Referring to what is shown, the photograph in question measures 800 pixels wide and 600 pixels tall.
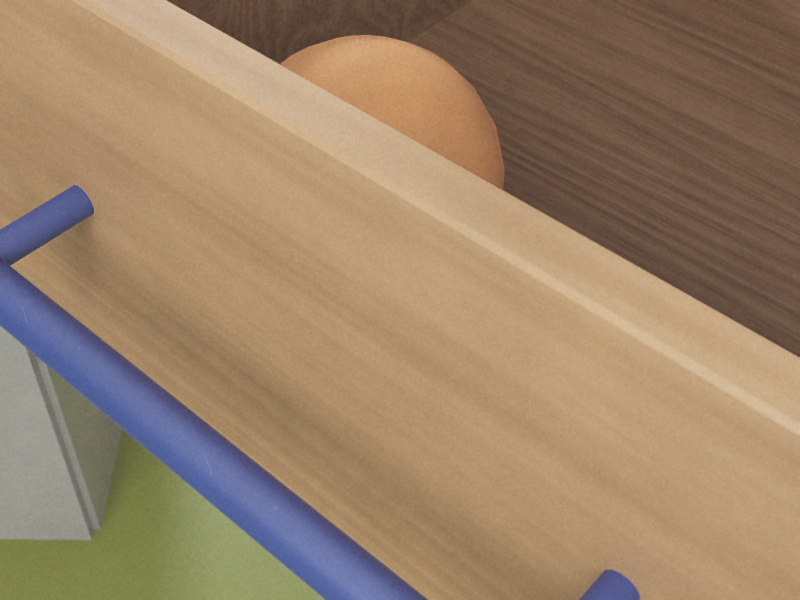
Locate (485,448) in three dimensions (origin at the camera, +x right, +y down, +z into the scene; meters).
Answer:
(0.015, 0.026, 0.206)

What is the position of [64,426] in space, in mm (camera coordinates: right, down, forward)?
(-157, 59, 543)

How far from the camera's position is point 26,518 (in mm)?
588

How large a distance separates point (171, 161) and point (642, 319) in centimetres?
10.6

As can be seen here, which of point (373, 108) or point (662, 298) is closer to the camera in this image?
point (662, 298)

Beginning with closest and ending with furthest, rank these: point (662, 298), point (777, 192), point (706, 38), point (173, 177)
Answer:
point (662, 298)
point (173, 177)
point (777, 192)
point (706, 38)

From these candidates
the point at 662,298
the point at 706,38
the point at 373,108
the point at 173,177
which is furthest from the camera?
the point at 706,38

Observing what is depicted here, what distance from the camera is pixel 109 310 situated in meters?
0.296

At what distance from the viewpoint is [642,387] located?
0.166m

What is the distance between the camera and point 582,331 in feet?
0.552

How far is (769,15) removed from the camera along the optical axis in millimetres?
423

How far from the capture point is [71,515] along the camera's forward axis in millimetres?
586

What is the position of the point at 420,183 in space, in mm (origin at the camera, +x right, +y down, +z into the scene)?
(3, -18, 182)

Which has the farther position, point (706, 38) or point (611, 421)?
point (706, 38)

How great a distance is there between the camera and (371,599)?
0.633 ft

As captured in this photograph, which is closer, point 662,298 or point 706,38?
point 662,298

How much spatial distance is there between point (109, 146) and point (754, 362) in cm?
14.4

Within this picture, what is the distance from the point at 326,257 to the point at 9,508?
0.432m

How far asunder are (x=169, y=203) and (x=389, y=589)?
9.3 centimetres

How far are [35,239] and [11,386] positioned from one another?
274mm

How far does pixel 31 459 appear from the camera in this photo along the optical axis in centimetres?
55.1

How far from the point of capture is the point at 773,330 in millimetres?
321

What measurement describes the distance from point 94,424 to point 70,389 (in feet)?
0.160
